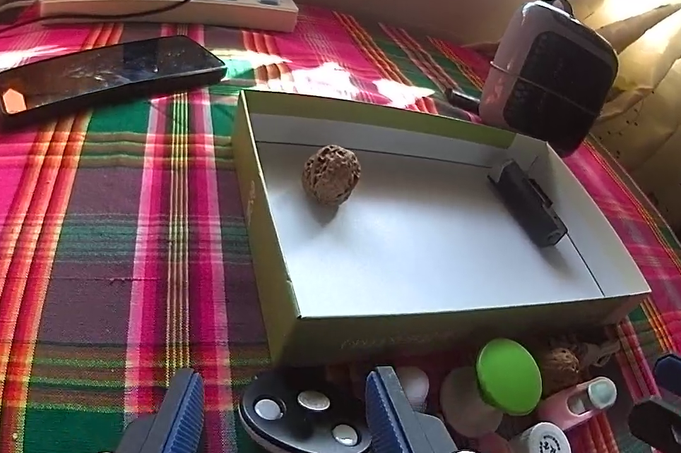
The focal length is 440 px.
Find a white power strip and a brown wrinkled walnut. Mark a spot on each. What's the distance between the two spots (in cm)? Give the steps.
White power strip: pixel (253, 9), depth ≈ 36.3 cm
Brown wrinkled walnut: pixel (332, 171), depth ≈ 20.6 cm
Difference in the image plane ≈ 20.7 cm
Depth difference = 36.3 − 20.6 = 15.7 cm
Distance = √(difference in the image plane² + depth difference²) = √(20.7² + 15.7²) = 26.0 cm
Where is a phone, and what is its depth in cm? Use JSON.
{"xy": [132, 70], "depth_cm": 25.9}
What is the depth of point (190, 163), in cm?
22.6
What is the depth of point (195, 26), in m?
0.359
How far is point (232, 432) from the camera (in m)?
0.143
